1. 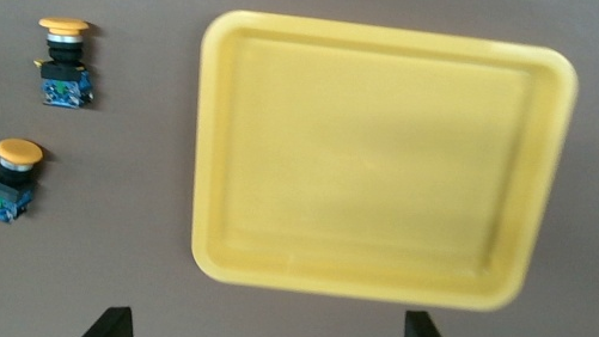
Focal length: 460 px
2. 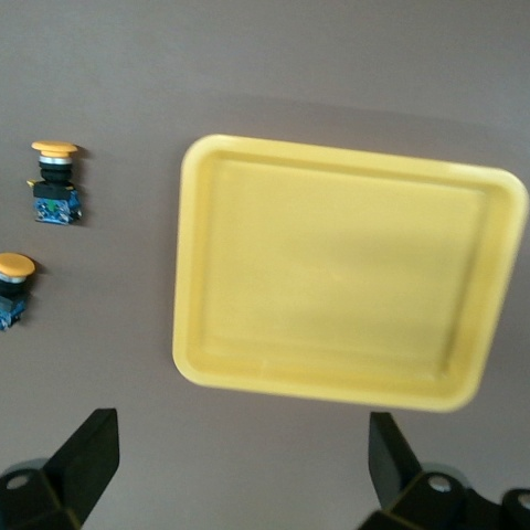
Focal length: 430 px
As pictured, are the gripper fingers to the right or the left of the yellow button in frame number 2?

right

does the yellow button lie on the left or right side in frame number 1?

left

